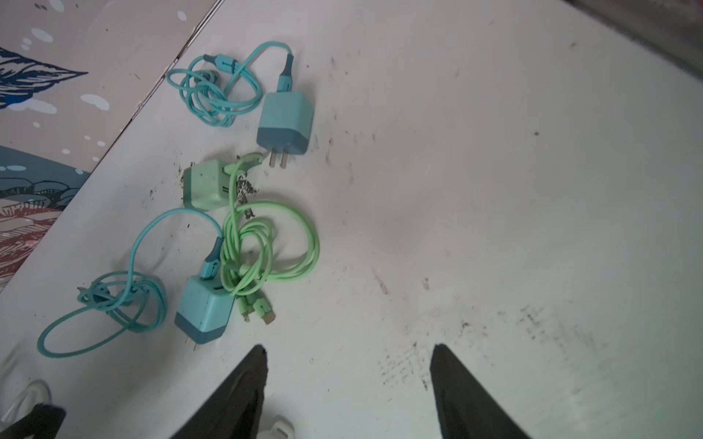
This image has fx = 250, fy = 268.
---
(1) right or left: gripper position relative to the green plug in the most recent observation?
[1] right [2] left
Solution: 1
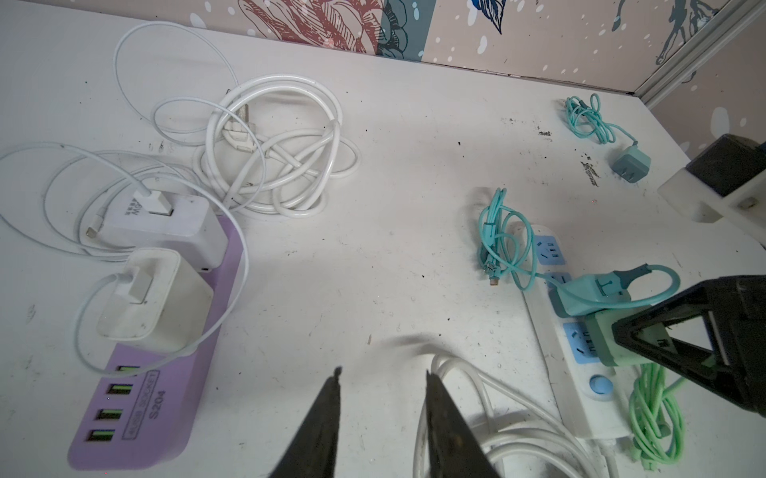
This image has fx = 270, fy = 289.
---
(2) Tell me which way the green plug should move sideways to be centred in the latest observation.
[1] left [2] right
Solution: 1
